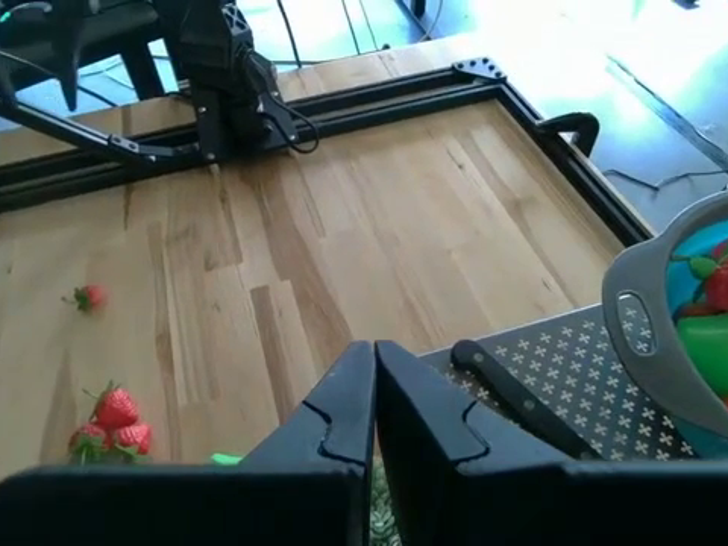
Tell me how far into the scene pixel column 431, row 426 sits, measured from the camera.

Depth: 6.7 centimeters.

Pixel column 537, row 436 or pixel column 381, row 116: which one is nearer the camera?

Should be pixel column 537, row 436.

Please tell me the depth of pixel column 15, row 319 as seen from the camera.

49.8 centimeters, roughly.

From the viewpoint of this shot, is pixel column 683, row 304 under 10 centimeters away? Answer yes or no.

No

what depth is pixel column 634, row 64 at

About 235.2 centimeters from the camera.

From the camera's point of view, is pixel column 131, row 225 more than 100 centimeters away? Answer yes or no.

No

